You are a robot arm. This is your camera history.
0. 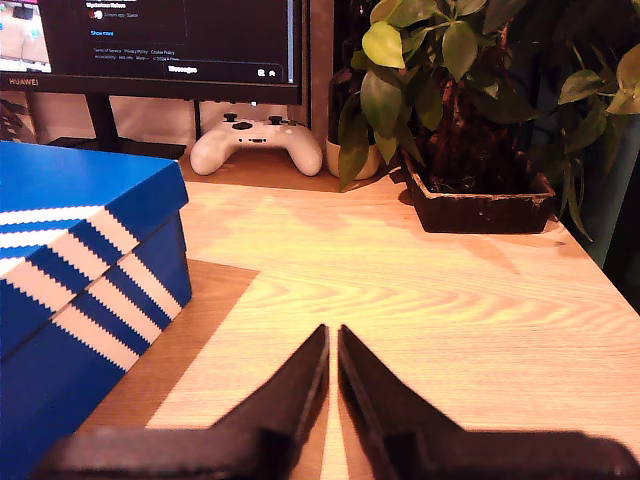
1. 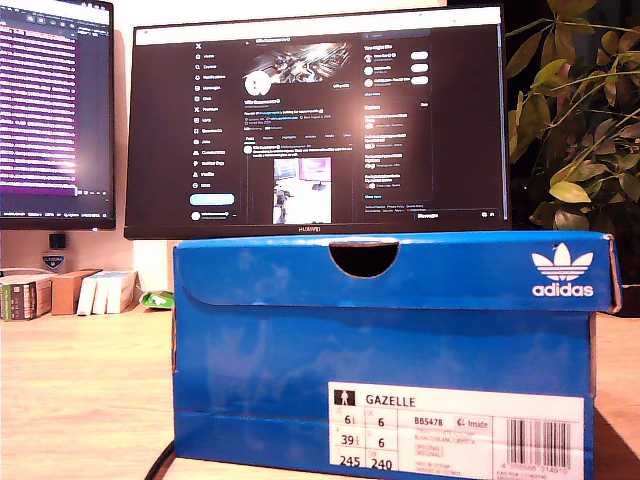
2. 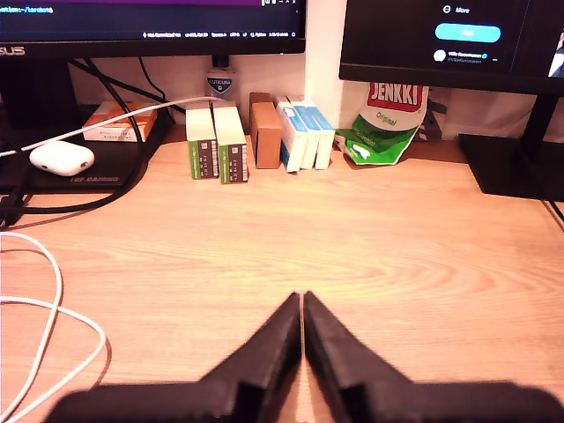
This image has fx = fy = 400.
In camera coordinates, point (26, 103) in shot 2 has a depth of 49.4 cm.
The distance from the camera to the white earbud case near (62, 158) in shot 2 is 43.1 cm.
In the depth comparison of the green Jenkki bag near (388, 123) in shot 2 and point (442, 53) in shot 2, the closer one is point (442, 53) in shot 2.
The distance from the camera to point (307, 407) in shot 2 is 23.5 cm.
